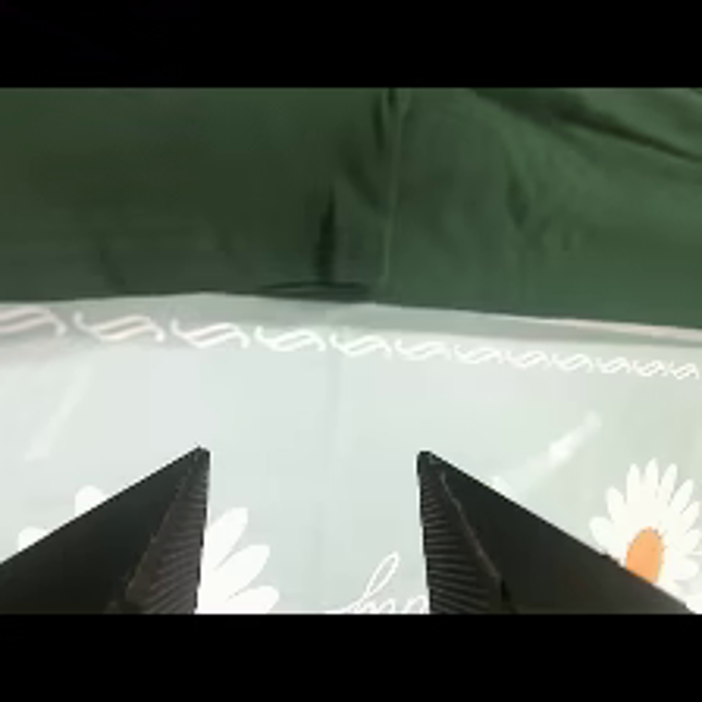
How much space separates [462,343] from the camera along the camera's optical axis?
35.3 centimetres

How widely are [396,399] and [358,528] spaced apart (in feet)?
0.192

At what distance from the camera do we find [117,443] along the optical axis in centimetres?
26.4

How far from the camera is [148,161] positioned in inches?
10.36

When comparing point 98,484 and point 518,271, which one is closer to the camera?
point 98,484

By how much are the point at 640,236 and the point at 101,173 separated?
30.0 centimetres

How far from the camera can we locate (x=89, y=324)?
0.838 feet

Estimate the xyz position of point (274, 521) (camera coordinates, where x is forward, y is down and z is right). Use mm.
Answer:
(303, 64, -21)

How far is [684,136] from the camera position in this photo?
1.419ft

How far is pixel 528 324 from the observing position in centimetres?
37.6

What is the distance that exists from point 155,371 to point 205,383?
20mm

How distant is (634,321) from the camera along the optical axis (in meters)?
0.423

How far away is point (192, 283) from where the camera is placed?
276 mm

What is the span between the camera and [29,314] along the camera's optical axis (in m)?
0.244

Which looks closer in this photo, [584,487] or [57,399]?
[57,399]

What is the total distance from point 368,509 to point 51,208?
17.8cm

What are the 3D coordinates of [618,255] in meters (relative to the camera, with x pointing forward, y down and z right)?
(0.409, -0.059, 0.159)

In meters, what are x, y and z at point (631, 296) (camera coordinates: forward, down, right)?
(0.419, -0.037, 0.169)

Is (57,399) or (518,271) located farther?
(518,271)

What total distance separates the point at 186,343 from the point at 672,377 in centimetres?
30.9
